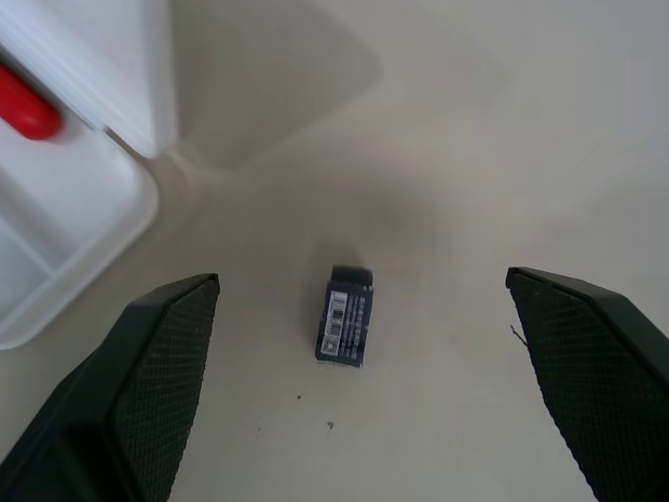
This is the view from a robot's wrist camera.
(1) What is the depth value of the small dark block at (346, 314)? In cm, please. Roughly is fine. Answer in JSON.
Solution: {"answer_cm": 14}
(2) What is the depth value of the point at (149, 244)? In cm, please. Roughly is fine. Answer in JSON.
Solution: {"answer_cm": 16}
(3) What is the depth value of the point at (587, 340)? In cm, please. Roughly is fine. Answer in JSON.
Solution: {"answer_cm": 7}
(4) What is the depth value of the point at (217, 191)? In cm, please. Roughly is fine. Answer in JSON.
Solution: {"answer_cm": 16}
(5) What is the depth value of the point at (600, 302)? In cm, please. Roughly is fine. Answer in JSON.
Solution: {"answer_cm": 7}
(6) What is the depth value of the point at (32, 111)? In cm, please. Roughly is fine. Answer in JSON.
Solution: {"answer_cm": 16}
